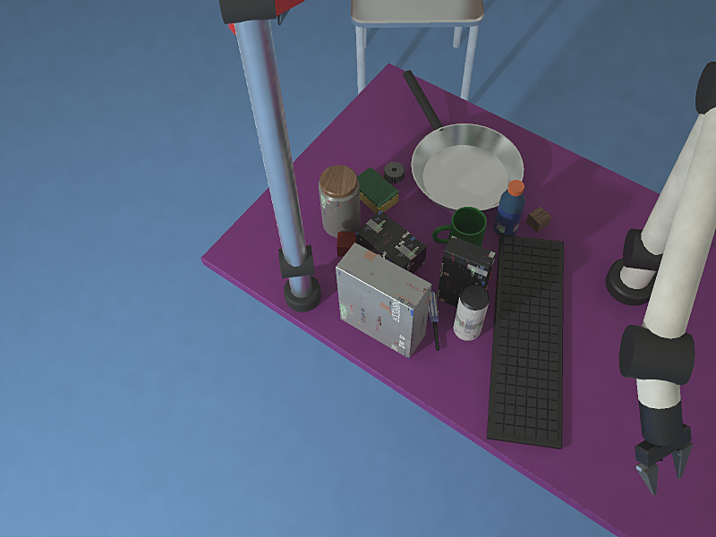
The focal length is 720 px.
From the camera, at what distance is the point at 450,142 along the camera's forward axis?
5.300ft

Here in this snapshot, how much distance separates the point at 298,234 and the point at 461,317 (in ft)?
1.108

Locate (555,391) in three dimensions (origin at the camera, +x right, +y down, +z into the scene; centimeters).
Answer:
(35.8, 22.3, 130.0)

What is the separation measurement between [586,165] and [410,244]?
47.4 cm

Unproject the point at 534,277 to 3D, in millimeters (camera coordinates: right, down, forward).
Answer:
(351, 19, 1424)

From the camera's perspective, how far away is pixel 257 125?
0.984 m

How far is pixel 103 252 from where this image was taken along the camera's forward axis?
2.458m

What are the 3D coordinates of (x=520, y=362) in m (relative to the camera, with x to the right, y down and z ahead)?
(0.301, 0.175, 1.331)

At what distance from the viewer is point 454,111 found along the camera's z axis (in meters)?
1.679

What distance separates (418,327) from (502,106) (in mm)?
1697

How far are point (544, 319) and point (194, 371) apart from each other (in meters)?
1.229

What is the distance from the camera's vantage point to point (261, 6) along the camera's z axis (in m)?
0.800

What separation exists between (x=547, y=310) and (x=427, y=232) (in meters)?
0.295

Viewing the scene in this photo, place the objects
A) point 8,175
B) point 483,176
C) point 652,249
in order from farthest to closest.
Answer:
point 8,175, point 483,176, point 652,249

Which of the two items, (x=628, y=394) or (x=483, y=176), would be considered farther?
(x=483, y=176)

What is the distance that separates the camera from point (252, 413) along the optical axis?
2.149 metres

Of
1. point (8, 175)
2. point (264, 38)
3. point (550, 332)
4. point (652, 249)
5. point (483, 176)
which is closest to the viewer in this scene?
point (264, 38)

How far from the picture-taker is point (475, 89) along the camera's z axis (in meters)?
2.810

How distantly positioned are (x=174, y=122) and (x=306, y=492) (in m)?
1.510

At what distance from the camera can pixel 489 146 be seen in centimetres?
160.5

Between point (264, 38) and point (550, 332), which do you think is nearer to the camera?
point (264, 38)

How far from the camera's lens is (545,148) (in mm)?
1616

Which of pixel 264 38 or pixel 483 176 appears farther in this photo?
pixel 483 176
